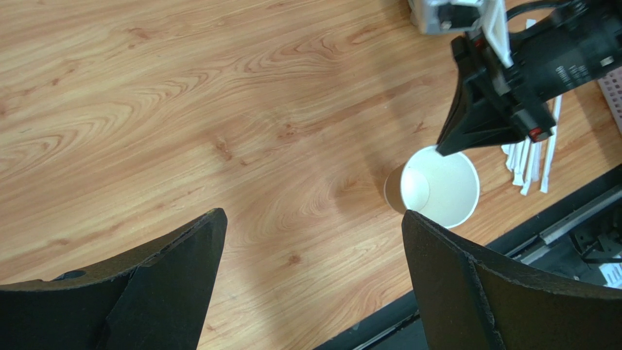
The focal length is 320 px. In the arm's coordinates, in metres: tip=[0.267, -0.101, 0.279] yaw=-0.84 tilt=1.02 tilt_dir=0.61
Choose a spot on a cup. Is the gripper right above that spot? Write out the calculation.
Cup: at (433, 183)
Going straight down, the gripper lands at: (275, 218)
Gap right in the picture ≈ 0.174 m
Gap up in the picture ≈ 0.041 m
Picture right, in the arm's axes = (cos(yaw), sin(yaw)) = (cos(-0.84), sin(-0.84)) = (0.667, -0.745)
Picture up, in the arm's axes = (-sin(yaw), cos(yaw)) = (0.745, 0.667)
Move = gap right × picture right + gap up × picture up = 0.174 × (0.667, -0.745) + 0.041 × (0.745, 0.667) = (0.147, -0.102) m
Target = tip + move = (0.267, -0.101) + (0.147, -0.102) = (0.414, -0.203) m
Distance to move = √(0.147² + (-0.102)²) = 0.179 m
Lined up (within 0.02 m)? 0.179 ≥ 0.02, so no
